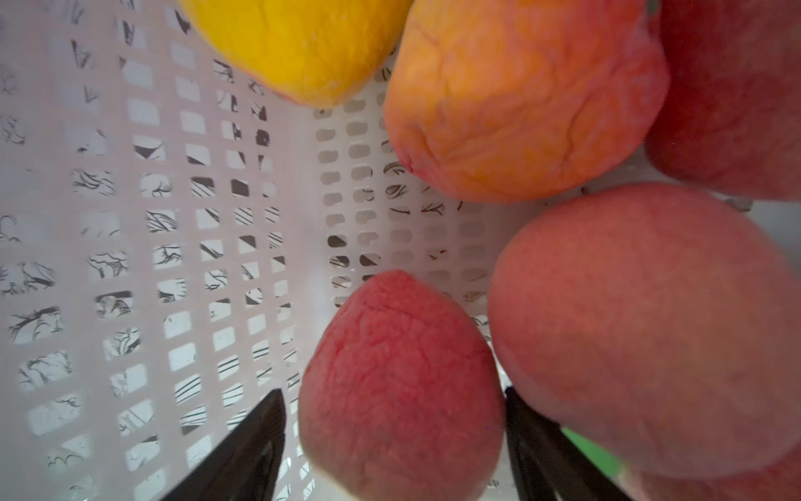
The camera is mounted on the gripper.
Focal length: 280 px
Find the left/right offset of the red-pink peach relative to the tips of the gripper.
Right by 0.1 centimetres
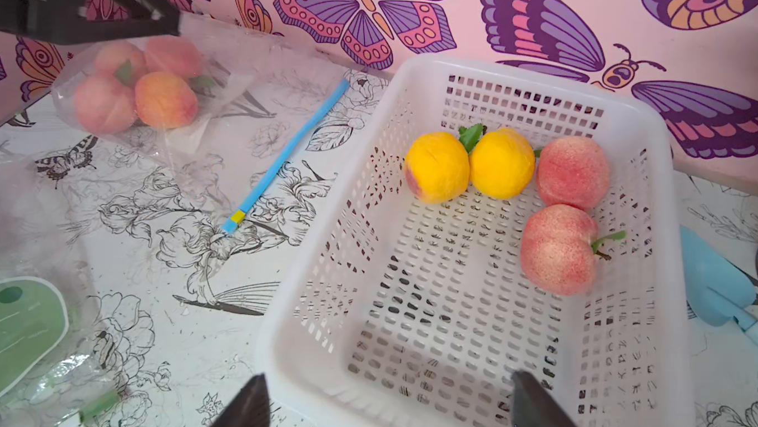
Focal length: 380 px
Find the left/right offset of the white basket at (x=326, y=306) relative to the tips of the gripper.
Left by 5.4 centimetres
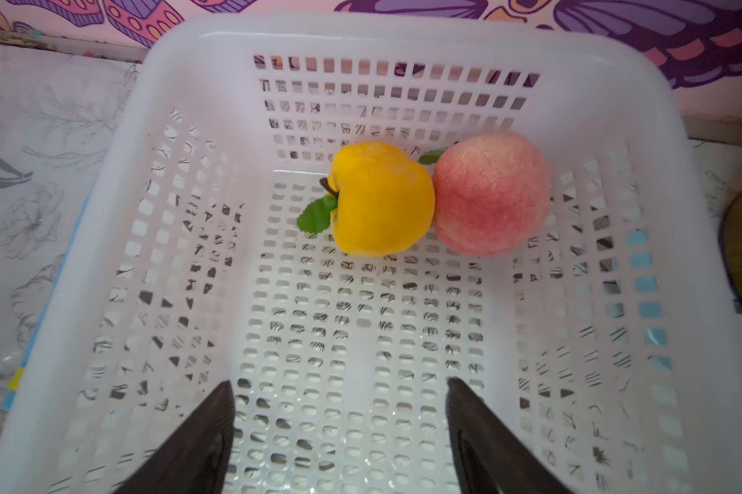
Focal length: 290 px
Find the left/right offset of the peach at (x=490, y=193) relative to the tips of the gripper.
Right by 8.1 centimetres
